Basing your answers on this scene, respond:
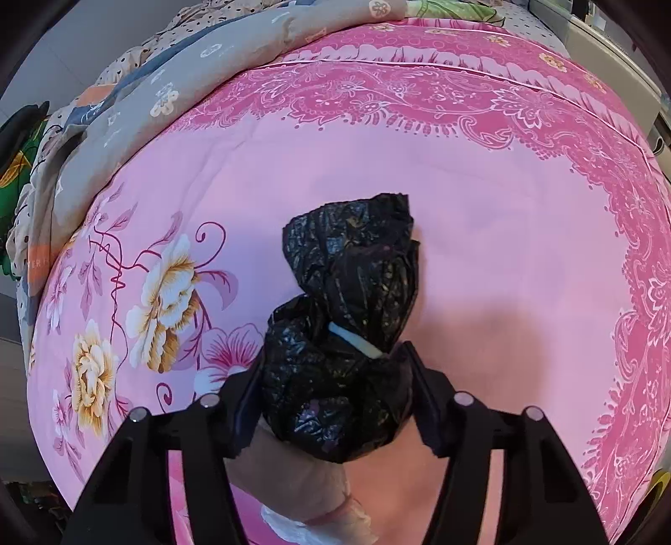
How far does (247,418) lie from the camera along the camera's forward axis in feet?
0.256

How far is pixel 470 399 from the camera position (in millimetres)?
73

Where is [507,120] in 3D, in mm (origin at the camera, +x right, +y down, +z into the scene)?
(138, -132, 139)

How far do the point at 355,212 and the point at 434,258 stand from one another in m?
0.047

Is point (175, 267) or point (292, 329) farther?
point (175, 267)

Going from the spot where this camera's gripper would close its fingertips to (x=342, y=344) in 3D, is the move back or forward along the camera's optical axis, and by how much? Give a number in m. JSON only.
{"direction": "back", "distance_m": 0.031}

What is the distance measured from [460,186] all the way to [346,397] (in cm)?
13.1

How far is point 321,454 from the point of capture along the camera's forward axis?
0.083m

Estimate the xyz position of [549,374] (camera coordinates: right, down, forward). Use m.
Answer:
(0.110, 0.046, 0.092)

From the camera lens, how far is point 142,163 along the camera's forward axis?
22.3cm

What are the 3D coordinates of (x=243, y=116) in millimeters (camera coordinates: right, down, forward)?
(-90, -166, 201)

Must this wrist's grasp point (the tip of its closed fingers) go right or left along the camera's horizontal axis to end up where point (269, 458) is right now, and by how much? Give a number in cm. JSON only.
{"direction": "left", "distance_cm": 2.8}

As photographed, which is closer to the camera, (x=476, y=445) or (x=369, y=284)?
(x=476, y=445)

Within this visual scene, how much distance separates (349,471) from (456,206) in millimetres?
154

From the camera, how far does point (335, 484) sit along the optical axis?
0.089 metres

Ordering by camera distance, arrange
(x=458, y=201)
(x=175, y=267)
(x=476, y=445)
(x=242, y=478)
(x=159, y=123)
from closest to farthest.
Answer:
(x=476, y=445) → (x=242, y=478) → (x=458, y=201) → (x=175, y=267) → (x=159, y=123)

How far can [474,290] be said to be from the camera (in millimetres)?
116

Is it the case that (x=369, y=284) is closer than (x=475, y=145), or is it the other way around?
(x=369, y=284)

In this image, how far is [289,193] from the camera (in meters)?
0.157

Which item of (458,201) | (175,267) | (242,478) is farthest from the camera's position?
(175,267)

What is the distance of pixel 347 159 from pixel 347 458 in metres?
0.168

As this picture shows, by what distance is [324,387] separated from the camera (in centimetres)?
8.7

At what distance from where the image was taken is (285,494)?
0.264 ft

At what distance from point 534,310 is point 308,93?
25.0 cm

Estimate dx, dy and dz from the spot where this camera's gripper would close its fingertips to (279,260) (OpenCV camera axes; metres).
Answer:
(-0.033, -0.051, 0.015)

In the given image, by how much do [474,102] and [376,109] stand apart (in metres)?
0.087

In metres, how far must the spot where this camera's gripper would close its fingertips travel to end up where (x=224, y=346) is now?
0.065
